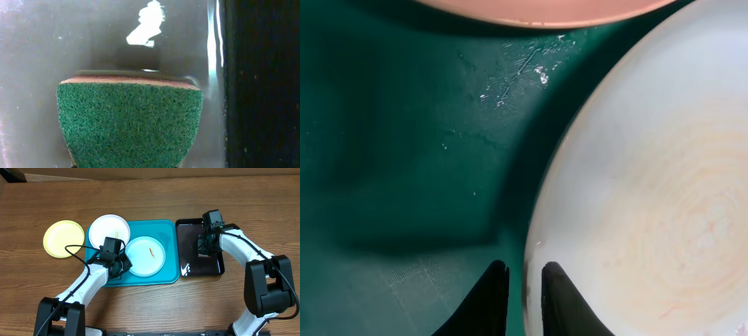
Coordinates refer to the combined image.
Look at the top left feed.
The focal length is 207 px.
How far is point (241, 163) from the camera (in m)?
0.096
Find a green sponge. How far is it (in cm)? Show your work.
Position in the image: (129, 134)
Edges: (65, 143), (193, 143)
Apparent size = 193 − 65 = 128 px
Actual size ≈ 5.0 cm
Depth = focal length × actual size / apparent size = 207 × 5.0 / 128 = 8.1 cm
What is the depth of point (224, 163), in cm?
10.7
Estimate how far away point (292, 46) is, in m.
0.064
